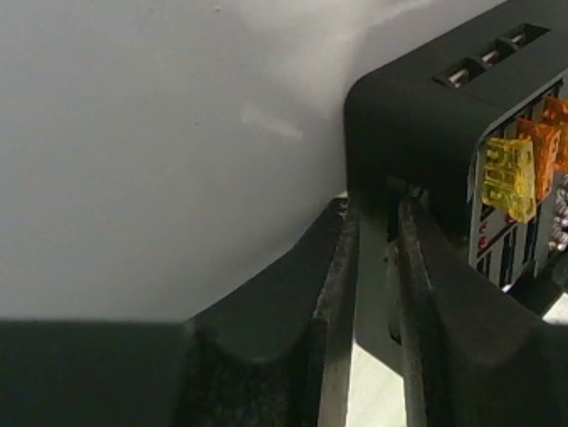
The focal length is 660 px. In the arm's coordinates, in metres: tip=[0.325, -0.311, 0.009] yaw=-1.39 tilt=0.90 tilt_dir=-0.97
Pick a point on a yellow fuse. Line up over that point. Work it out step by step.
Yellow fuse: at (508, 189)
Going straight down, the gripper lands at: (349, 204)
Error right in the image: about 0.020 m
Error up in the image: about 0.007 m
Image right, in the arm's axes = (cos(yaw), sin(yaw)) = (cos(-1.39), sin(-1.39)) = (0.180, -0.984)
Image up, in the arm's axes = (-sin(yaw), cos(yaw)) = (0.984, 0.180)
Move = error right * image right + error up * image up = 0.020 * (0.180, -0.984) + 0.007 * (0.984, 0.180) = (0.010, -0.018) m
New position = tip + move = (0.325, -0.311) + (0.010, -0.018) = (0.335, -0.329) m
Length of the move = sqrt(0.010^2 + (-0.018)^2) = 0.021 m
Lined up to begin with (within 0.02 m)? 0.021 >= 0.02, so no
